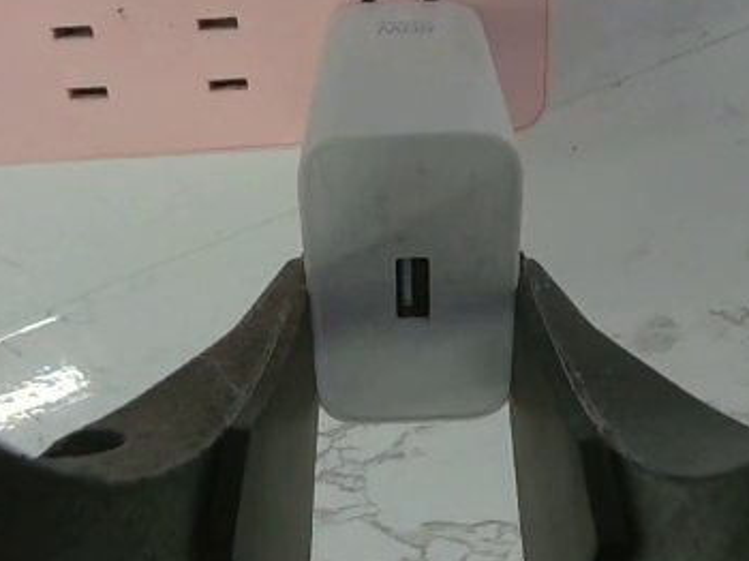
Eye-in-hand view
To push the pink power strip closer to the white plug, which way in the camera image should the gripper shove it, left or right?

right

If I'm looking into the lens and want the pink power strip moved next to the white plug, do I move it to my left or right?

left

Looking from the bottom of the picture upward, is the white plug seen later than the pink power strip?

no

